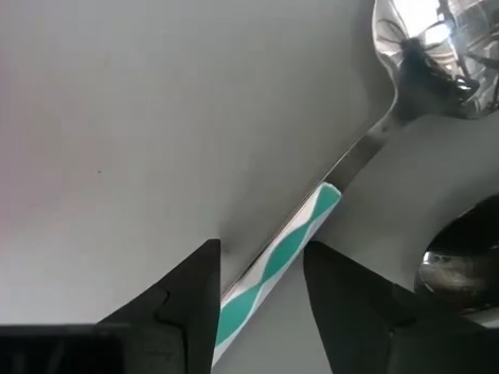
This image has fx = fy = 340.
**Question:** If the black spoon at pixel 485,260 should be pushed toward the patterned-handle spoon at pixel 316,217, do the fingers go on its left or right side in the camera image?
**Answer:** Right.

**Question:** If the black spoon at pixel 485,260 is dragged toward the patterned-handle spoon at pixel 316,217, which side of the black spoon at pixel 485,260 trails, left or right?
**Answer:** Right.

